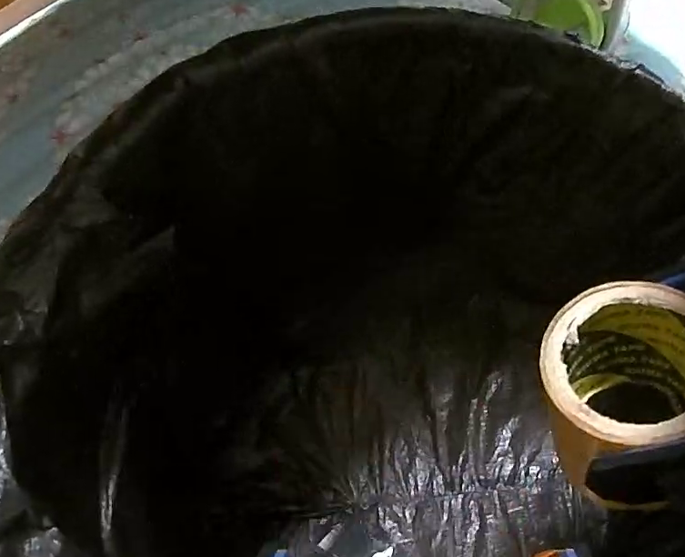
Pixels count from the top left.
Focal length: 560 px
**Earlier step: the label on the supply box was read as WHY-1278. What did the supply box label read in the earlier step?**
The supply box label read WHY-1278.

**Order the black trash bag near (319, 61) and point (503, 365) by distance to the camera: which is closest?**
black trash bag near (319, 61)

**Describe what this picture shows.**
A roll of tape with a cardboard core is held at the right over a round opening lined with black plastic, with a pale patterned surface and something green behind it.

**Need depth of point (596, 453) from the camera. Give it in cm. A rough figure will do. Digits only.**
11

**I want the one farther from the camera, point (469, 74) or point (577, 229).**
point (577, 229)

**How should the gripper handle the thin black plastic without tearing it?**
Gently, without pulling hard

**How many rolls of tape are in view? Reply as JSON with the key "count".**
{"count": 1}

